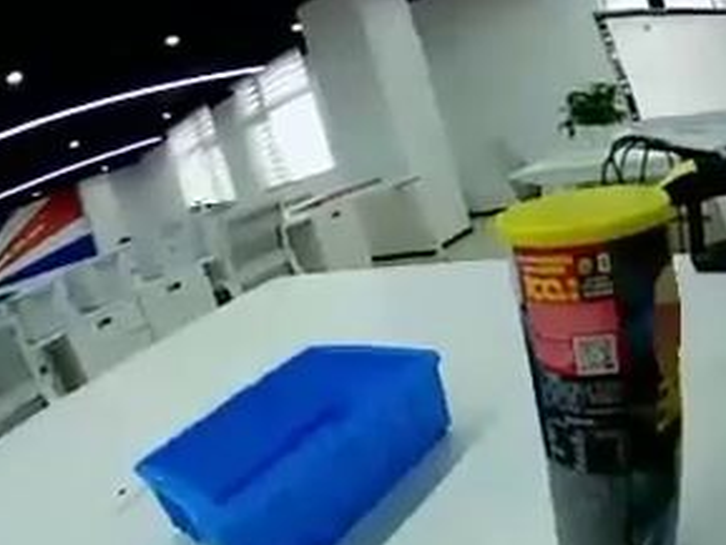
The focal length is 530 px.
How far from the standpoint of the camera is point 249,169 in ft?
20.090

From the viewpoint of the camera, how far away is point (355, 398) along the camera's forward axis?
1.706ft

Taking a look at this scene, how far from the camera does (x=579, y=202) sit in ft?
0.666

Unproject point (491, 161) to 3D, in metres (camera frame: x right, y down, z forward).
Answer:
(1.238, -1.116, 5.058)

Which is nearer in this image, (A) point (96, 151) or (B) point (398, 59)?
(B) point (398, 59)

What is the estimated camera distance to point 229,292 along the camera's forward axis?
283.0 cm

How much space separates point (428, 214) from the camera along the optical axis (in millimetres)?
4323

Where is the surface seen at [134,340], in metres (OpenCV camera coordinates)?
(-1.104, 0.292, 2.376)

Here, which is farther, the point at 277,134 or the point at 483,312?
the point at 277,134

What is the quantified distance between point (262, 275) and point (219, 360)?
6.946 feet

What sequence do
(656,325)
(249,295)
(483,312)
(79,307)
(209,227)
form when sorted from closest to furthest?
1. (656,325)
2. (483,312)
3. (249,295)
4. (79,307)
5. (209,227)

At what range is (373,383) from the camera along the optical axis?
0.497 metres

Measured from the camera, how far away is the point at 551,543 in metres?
0.283

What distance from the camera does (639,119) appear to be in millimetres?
837

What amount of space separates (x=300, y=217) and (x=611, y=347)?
303.9 cm

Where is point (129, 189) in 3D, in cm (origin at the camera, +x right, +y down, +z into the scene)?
(-285.8, -110.5, 605.4)

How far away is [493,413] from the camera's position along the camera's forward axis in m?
0.459

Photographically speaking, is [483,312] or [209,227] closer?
[483,312]

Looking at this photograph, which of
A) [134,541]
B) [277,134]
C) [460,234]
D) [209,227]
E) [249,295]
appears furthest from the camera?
[277,134]

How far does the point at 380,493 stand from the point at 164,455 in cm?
18.9

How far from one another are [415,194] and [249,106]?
2.827 metres

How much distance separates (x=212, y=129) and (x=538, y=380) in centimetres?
658.8

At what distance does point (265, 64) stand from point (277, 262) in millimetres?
3745
